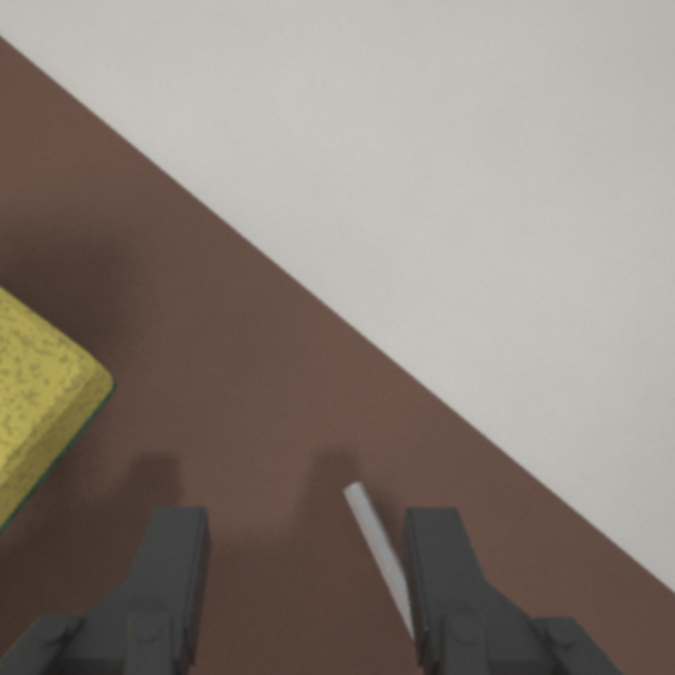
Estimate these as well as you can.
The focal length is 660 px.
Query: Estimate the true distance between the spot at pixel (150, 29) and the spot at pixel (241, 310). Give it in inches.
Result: The spot at pixel (150, 29) and the spot at pixel (241, 310) are 3.7 in apart.
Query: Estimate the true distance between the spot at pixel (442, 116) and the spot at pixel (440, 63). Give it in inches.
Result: The spot at pixel (442, 116) and the spot at pixel (440, 63) are 0.8 in apart.
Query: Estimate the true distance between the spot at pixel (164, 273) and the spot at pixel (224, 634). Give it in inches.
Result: The spot at pixel (164, 273) and the spot at pixel (224, 634) are 3.8 in apart.
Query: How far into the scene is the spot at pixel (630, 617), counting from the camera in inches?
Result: The distance between the lens and the spot at pixel (630, 617) is 7.4 in.
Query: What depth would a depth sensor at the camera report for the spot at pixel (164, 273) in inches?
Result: The image puts the spot at pixel (164, 273) at a depth of 7.3 in.
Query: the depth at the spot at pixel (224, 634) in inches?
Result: Seen from the camera, the spot at pixel (224, 634) lies at a depth of 6.7 in.
